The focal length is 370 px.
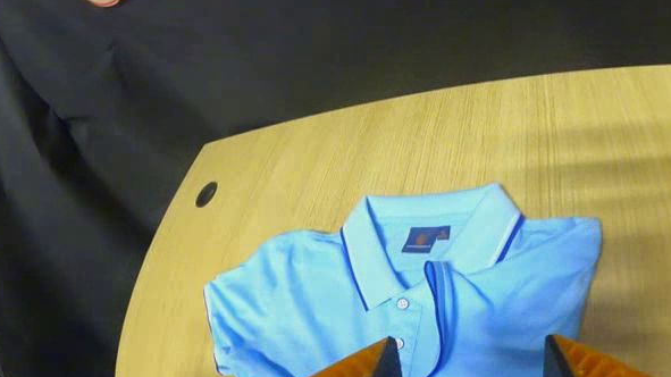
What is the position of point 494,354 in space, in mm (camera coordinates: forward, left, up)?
(195, -93, -123)

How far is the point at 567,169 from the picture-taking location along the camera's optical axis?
24.4cm

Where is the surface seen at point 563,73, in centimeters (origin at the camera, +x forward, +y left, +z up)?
(30.6, -22.7, 14.1)

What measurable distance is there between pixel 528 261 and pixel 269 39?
370mm

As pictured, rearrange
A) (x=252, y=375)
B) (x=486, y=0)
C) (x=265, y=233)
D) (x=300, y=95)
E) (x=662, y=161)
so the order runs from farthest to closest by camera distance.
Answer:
(x=300, y=95)
(x=265, y=233)
(x=252, y=375)
(x=486, y=0)
(x=662, y=161)

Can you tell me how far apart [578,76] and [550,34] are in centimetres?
6.6

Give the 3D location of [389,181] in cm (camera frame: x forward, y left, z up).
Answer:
(35.5, -5.3, 0.8)

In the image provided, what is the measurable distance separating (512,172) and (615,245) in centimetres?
11.5

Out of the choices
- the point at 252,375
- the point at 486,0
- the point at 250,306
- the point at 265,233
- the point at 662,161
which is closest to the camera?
the point at 662,161

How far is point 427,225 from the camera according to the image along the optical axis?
0.301m

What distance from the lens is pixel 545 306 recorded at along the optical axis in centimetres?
19.6

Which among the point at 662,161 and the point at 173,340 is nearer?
the point at 662,161

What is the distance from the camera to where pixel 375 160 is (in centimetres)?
38.6

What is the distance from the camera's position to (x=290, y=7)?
0.332 m

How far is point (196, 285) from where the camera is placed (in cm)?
42.6

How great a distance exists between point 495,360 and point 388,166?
237 millimetres

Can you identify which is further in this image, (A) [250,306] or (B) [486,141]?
(A) [250,306]

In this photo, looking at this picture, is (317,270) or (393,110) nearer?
(317,270)

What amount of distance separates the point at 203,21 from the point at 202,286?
352 millimetres

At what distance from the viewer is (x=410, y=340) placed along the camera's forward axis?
241 mm

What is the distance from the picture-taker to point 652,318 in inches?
5.69

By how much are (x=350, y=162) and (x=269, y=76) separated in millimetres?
178

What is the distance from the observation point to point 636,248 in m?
0.175
